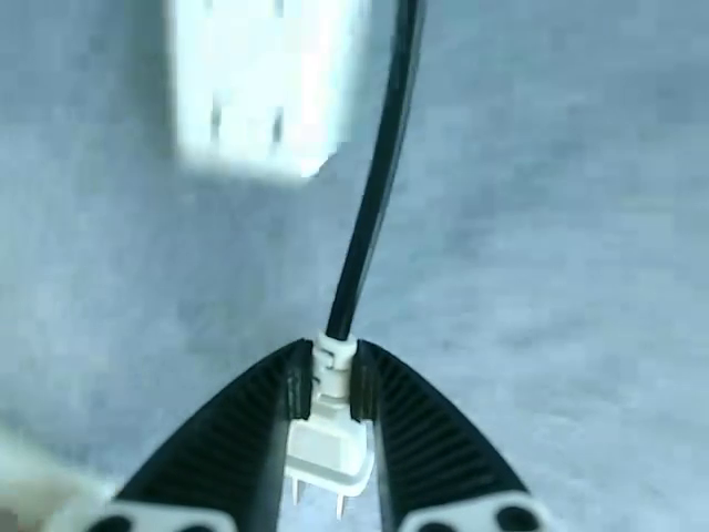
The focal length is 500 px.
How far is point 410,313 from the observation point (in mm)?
131

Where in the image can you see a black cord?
(377,188)

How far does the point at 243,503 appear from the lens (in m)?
0.08

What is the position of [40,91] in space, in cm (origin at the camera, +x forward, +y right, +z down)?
(11.0, -7.1, -3.9)

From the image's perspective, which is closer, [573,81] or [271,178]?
[573,81]

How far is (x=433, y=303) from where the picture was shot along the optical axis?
12.8 cm

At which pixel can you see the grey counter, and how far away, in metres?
[554,222], 0.111 metres

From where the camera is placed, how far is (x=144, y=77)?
0.10m

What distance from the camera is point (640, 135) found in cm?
9.8

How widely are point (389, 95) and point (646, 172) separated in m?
0.05

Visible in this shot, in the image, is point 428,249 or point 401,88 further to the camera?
point 428,249

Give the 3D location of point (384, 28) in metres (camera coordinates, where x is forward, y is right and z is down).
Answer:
(0.094, 0.004, -0.045)

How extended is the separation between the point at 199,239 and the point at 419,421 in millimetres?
70

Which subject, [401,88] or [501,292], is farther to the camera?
[501,292]

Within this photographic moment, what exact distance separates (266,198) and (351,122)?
0.092ft

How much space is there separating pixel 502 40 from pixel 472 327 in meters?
0.07

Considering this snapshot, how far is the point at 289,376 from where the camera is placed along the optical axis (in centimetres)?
11.0

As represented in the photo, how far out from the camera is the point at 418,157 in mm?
107

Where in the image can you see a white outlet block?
(267, 83)

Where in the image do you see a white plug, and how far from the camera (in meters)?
(327, 438), 0.127 meters

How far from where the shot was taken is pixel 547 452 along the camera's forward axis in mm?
154
